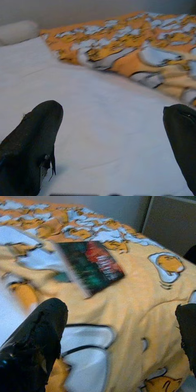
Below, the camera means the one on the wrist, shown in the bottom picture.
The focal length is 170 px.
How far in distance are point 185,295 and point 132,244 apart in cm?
34.9

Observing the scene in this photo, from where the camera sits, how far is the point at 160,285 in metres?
0.493

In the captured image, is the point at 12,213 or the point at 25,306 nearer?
the point at 25,306

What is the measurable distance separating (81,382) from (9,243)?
0.362 metres

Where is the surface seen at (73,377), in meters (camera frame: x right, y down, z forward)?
(-0.037, 0.128, 0.258)

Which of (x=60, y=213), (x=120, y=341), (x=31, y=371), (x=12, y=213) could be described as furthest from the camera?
(x=60, y=213)

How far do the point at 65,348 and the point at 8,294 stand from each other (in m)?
0.185

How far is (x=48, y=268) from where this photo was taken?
1.280 feet

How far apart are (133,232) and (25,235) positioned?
0.599 meters

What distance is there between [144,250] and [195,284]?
255 mm

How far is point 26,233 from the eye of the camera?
1.632ft

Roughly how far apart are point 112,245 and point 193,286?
0.347 metres

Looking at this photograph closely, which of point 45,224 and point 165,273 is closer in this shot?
point 165,273

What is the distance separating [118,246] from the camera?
0.682 m

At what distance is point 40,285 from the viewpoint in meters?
0.345

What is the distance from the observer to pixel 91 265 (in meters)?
0.400

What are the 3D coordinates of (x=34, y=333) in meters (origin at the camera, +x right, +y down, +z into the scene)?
(-0.025, 0.015, 0.066)

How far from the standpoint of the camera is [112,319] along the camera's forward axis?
337mm

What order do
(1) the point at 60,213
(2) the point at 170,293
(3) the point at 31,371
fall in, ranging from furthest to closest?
(1) the point at 60,213, (2) the point at 170,293, (3) the point at 31,371

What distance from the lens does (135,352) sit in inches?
13.66

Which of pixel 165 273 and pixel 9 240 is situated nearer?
pixel 9 240

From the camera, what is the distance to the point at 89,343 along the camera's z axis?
0.283 m

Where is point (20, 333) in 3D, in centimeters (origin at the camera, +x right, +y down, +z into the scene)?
(-3.0, 1.5, 6.6)
